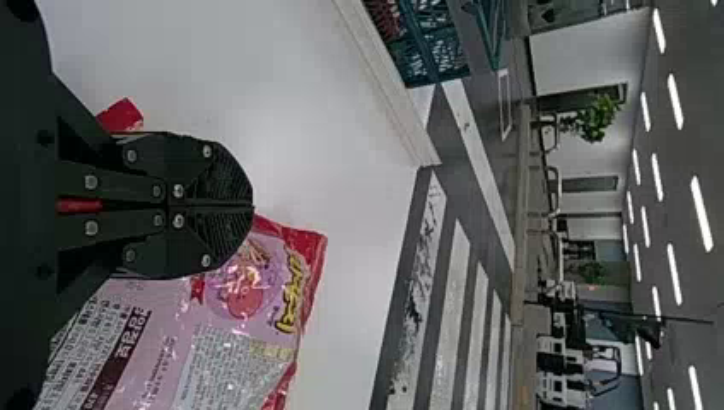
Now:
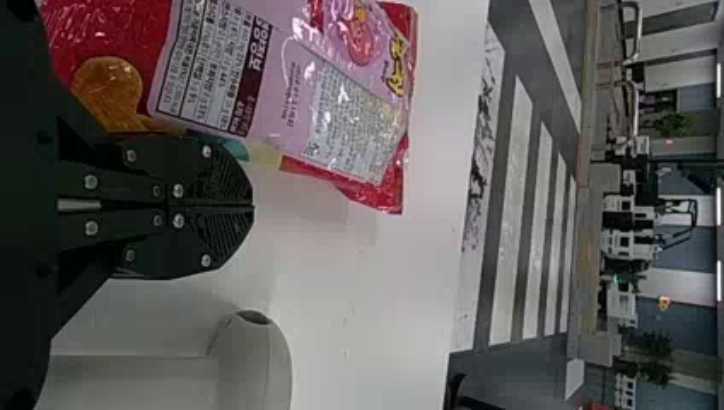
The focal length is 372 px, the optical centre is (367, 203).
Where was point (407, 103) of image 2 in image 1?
[298, 334]
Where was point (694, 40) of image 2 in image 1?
[603, 202]
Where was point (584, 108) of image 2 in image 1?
[517, 250]
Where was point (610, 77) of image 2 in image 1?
[538, 225]
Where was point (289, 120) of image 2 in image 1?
[150, 397]
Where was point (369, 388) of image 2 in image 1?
out of view
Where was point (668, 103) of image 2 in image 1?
[588, 252]
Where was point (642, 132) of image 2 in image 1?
[568, 277]
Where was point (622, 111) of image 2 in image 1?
[550, 255]
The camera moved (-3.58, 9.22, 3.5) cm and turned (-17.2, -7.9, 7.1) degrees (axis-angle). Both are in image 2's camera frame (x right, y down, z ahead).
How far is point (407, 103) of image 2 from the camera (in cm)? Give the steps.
Match in image 1: (298, 334)
Lens distortion: small
Without the rotation = (298, 334) rotated by (17.2, 7.9, -7.1) degrees = (362, 220)
Shift in y = 220 - 103 = 117 px
Pixels from centre = 220 - 203 = 17 px
Depth = (focal length * move down - pixels from centre * move ahead) / shift = (372 * 9.22 - 17 * 3.5) / 117 = (3429.84 - 59.5) / 117 = 3370.34 / 117 = 28.8 cm
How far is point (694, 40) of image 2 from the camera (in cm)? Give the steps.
Match in image 1: (603, 202)
Lens distortion: small
Without the rotation = (603, 202) rotated by (17.2, 7.9, -7.1) degrees = (692, 41)
Shift in x = 692 - 694 = -2 px, too small to triangulate
Depth ~ 1139.8 cm
